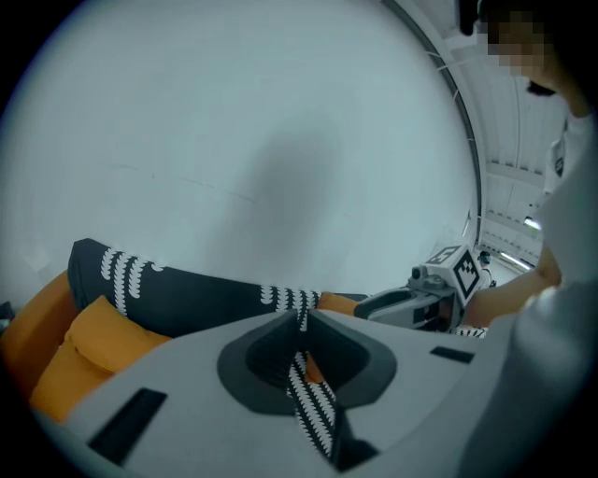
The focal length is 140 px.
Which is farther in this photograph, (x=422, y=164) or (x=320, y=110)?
(x=422, y=164)

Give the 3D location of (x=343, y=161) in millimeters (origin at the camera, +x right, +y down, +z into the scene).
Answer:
(165, -300, 473)

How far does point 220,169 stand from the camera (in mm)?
358

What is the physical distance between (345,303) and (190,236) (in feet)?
1.996

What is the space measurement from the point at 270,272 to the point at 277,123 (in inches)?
20.16

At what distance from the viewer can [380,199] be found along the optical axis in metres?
0.597

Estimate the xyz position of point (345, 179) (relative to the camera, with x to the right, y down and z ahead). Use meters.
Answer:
(0.176, -0.236, 0.503)

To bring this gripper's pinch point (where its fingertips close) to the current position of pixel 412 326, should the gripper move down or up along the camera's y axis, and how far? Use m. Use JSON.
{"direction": "down", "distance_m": 0.057}

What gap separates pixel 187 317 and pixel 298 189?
57.9 cm

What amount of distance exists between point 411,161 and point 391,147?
194 millimetres

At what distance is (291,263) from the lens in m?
0.547

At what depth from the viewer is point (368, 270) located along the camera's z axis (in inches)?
28.90

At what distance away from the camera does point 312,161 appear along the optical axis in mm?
440

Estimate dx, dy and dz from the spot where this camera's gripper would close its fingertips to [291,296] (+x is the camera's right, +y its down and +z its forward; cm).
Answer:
(-4.1, 17.0, 43.3)

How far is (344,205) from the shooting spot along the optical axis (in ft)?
1.775

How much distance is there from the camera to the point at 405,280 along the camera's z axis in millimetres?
978

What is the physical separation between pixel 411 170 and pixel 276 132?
0.737m

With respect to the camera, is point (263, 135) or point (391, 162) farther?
point (391, 162)

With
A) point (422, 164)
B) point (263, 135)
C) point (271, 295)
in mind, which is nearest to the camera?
point (263, 135)

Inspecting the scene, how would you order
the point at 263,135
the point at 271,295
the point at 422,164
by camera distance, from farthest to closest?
the point at 422,164
the point at 271,295
the point at 263,135

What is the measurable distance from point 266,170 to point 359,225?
0.444m

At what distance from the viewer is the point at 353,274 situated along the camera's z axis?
69.8 centimetres

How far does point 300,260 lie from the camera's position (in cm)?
55.6

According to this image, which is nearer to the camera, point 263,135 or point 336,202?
point 263,135

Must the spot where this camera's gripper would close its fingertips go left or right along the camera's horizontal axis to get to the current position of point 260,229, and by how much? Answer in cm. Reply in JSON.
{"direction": "left", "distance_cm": 13.9}

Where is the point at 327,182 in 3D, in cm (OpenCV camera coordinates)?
(10.2, -21.3, 48.4)

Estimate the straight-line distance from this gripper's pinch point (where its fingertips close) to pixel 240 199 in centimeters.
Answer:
40.0
